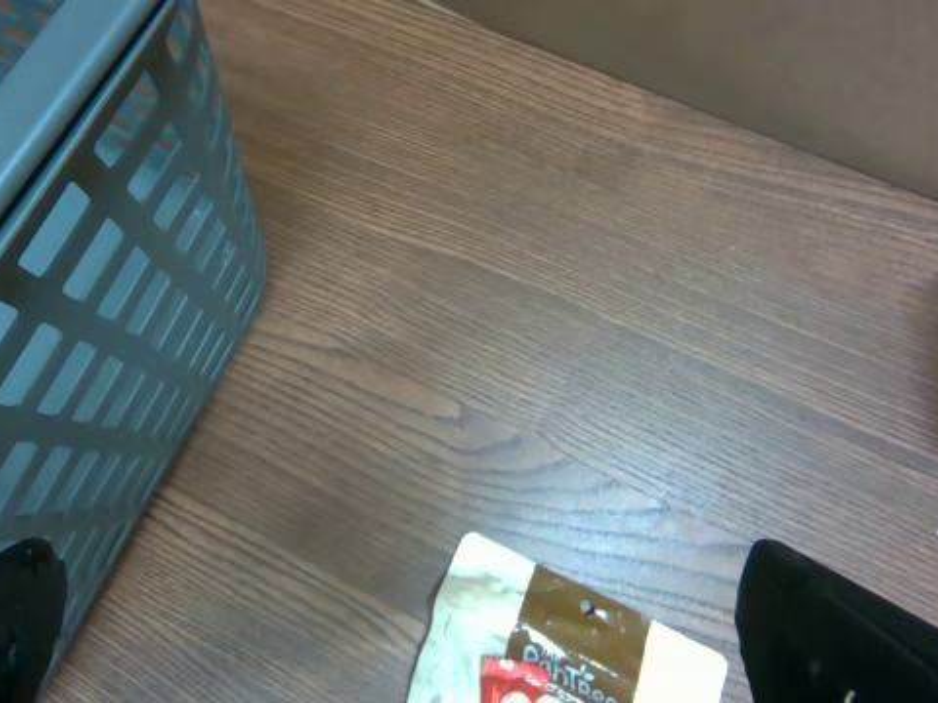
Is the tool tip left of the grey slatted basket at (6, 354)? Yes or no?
no

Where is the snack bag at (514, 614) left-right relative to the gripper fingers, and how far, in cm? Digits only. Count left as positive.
-7

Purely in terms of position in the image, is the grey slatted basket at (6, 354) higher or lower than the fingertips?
higher

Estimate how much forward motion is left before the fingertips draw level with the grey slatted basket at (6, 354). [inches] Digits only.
3

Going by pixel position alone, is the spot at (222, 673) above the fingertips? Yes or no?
no

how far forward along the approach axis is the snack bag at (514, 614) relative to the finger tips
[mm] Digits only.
180

